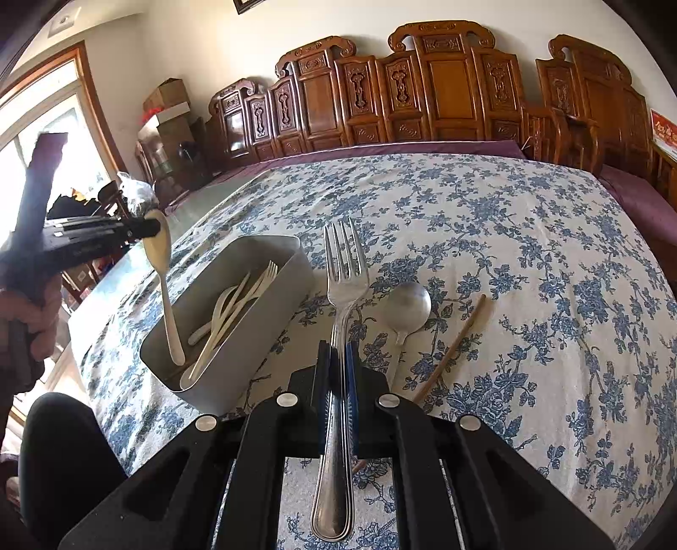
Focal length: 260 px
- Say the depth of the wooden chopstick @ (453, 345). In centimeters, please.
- 20.2 centimeters
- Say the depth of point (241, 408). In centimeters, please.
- 20.7 centimeters
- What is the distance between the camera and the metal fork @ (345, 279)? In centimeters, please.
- 16.0 centimeters
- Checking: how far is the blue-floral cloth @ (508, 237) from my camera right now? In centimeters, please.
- 28.0 centimeters
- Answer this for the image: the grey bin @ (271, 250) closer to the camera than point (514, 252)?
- Nope
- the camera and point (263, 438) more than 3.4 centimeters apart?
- Yep
